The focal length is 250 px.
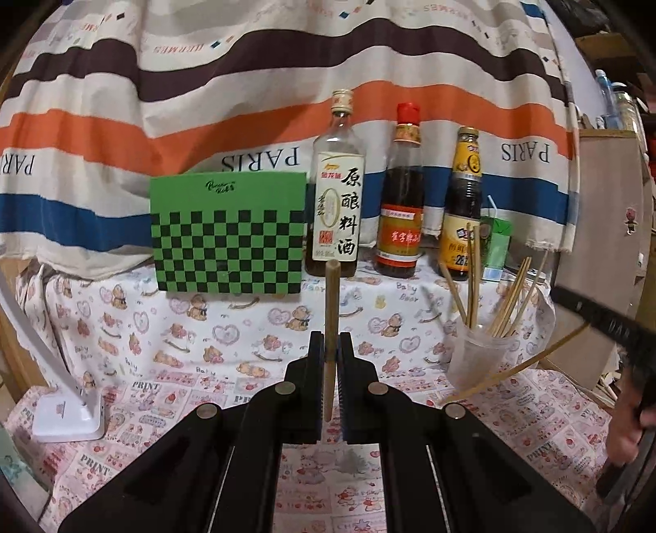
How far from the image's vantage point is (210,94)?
231 mm

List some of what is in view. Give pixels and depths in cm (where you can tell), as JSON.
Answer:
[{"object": "clear plastic cup", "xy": [478, 355]}, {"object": "green carton", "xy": [496, 246], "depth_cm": 34.8}, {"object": "wooden chopstick", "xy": [331, 312]}, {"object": "green checkered board", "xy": [230, 233], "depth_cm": 24.3}]

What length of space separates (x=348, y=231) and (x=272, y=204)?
0.113m

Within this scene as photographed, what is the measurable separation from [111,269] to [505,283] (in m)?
0.637

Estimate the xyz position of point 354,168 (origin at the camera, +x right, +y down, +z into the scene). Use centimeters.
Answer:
(3.5, -13.0, 29.2)

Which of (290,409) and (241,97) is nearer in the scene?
(290,409)

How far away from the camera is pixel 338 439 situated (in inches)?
9.40

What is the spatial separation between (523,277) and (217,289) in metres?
0.446

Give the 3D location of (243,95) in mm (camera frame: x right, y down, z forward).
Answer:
(-107, -229, 252)

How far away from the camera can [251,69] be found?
0.232 metres

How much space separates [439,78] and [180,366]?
1.925ft

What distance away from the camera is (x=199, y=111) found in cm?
24.2

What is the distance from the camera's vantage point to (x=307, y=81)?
30.1cm

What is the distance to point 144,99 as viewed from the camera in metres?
0.226

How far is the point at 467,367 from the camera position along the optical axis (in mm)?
302

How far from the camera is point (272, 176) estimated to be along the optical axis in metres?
0.231

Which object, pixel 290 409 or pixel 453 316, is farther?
pixel 453 316
